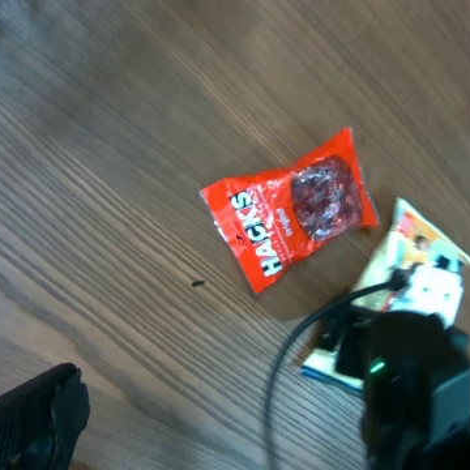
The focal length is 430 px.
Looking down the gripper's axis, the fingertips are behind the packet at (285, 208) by 31 cm.
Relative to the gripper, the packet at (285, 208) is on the left.
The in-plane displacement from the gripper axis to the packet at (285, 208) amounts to 1 cm to the left and 8 cm down.
